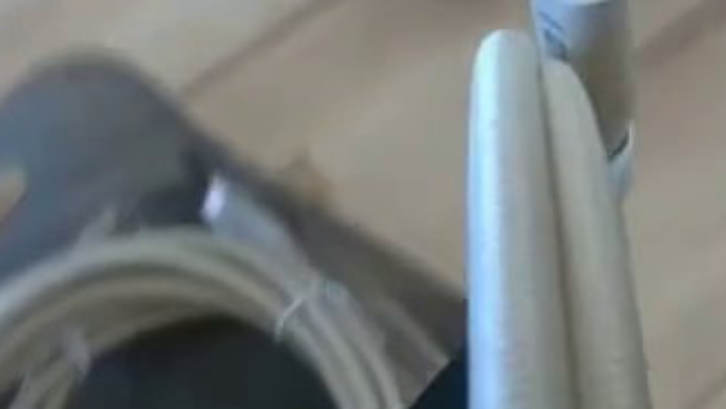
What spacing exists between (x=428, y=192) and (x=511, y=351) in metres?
0.232

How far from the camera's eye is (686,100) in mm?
304

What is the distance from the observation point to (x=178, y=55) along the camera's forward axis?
0.314m

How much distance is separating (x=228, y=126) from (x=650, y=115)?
17.7cm

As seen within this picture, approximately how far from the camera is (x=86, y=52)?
314 millimetres

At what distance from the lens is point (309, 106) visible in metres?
0.307

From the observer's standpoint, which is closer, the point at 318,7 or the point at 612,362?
the point at 612,362

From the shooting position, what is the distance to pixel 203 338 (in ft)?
0.768

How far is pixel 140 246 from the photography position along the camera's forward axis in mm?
227

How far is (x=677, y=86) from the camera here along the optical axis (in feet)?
1.004

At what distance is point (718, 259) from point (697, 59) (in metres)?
0.090

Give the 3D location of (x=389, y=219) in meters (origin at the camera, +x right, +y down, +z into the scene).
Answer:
(0.011, 0.006, 0.293)

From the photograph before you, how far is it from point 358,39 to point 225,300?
13.9cm

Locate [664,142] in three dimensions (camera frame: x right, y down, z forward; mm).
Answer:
(128, -26, 299)

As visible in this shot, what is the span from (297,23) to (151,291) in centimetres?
14.3

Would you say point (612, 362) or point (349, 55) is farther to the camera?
point (349, 55)

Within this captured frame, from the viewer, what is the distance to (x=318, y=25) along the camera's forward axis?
31.7 cm

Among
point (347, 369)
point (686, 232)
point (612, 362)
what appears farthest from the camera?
point (686, 232)

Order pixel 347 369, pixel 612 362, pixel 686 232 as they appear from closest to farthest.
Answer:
pixel 612 362
pixel 347 369
pixel 686 232

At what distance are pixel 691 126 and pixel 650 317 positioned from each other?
8.5 centimetres

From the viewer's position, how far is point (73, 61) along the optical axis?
12.01 inches

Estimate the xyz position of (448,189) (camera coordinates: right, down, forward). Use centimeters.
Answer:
(3.5, -0.6, 29.6)

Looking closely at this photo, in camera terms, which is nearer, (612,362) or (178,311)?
(612,362)
